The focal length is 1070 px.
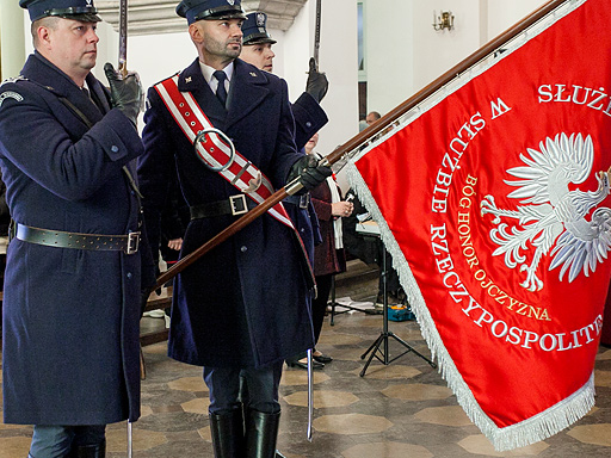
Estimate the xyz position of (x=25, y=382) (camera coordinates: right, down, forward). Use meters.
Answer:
(-0.76, 0.42, 2.88)

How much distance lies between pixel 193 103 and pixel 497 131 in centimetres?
95

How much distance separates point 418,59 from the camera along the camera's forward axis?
10.3 m

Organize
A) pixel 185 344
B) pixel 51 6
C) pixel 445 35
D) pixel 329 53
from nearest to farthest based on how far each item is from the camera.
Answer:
1. pixel 51 6
2. pixel 185 344
3. pixel 329 53
4. pixel 445 35

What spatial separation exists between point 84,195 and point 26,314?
0.38 m

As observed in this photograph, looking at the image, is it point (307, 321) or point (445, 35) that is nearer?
point (307, 321)

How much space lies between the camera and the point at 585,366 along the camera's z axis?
322 cm

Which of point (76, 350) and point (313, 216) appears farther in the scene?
point (313, 216)

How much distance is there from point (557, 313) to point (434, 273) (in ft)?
1.25

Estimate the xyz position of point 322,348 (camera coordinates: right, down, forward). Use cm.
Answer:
(10, 72, 644)

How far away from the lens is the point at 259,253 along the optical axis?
11.1ft

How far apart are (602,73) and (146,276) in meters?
1.49

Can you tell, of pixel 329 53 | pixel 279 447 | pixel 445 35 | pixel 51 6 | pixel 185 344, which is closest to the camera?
pixel 51 6

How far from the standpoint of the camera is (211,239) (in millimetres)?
3352

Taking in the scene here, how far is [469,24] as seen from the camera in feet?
33.2

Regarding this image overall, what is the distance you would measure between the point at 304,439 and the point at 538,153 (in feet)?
6.24

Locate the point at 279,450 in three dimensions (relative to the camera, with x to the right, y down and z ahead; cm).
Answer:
(-11, 91, 441)

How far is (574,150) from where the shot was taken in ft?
10.5

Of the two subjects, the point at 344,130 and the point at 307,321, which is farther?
the point at 344,130

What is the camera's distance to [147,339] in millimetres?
6275

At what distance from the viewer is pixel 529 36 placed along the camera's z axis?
10.6ft

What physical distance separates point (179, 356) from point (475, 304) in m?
0.98

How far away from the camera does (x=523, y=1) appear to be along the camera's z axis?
1013 cm
